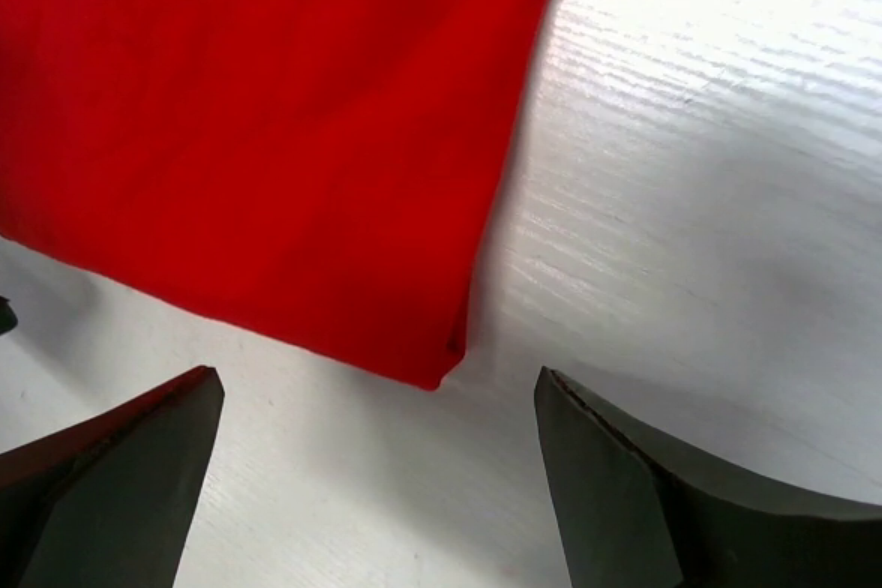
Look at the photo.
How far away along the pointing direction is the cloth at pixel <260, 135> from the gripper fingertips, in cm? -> 7.3 centimetres
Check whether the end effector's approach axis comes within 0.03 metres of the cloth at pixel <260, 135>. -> No
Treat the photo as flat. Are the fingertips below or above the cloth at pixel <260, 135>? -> Below
